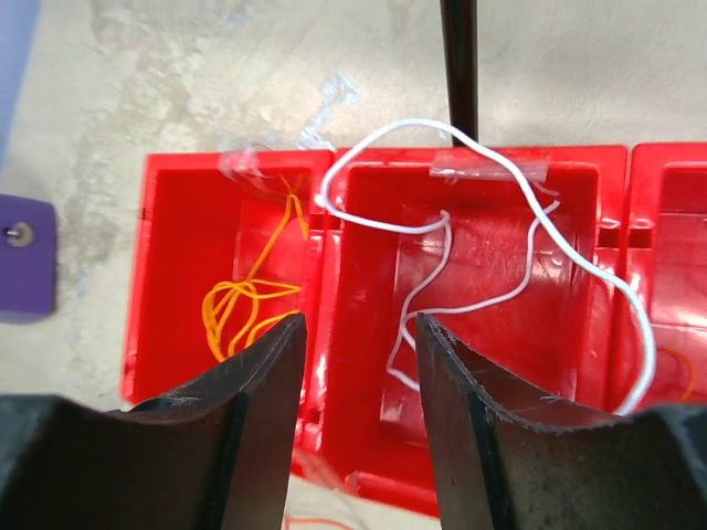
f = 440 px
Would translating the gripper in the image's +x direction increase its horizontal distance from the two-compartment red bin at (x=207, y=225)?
yes
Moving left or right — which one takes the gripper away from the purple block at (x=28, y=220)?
right
